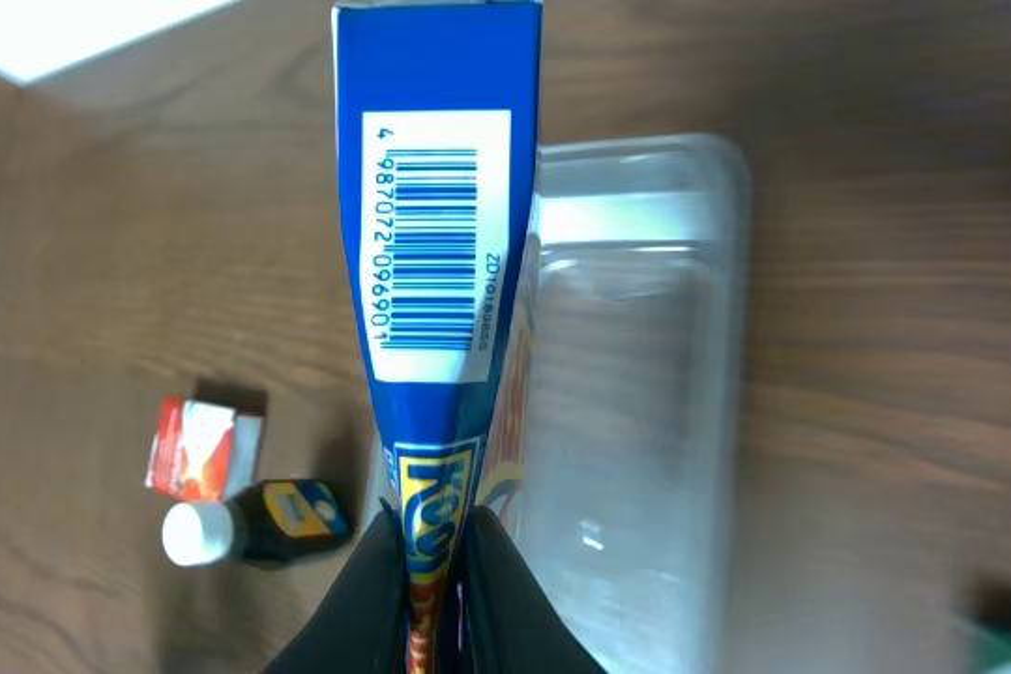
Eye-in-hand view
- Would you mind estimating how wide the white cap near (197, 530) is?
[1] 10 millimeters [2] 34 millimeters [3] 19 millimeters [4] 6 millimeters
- [2] 34 millimeters
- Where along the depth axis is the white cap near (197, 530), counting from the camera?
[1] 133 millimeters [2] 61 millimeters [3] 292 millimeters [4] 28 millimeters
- [3] 292 millimeters
